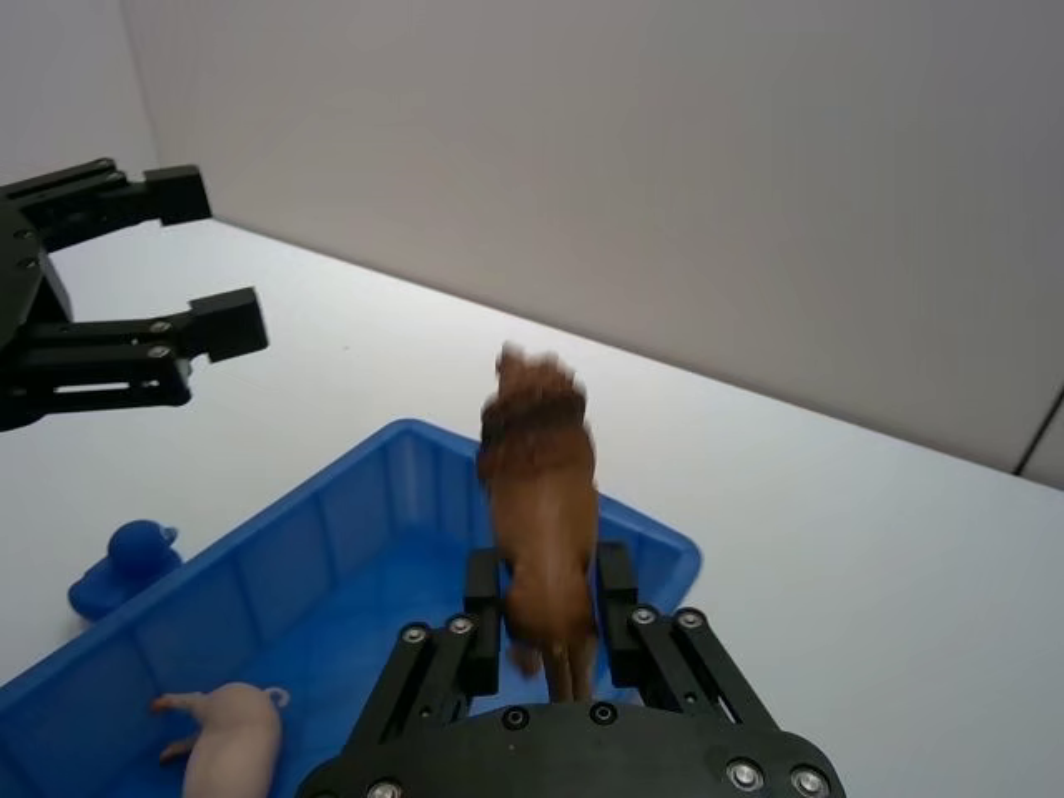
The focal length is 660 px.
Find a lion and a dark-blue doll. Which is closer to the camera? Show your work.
Lion: at (541, 491), depth ≈ 16.8 cm
Dark-blue doll: at (125, 566), depth ≈ 31.7 cm
Depths: 16.8 < 31.7
Closer: lion
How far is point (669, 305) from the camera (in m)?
0.54
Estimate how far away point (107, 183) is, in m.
0.22
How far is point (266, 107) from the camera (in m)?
0.67
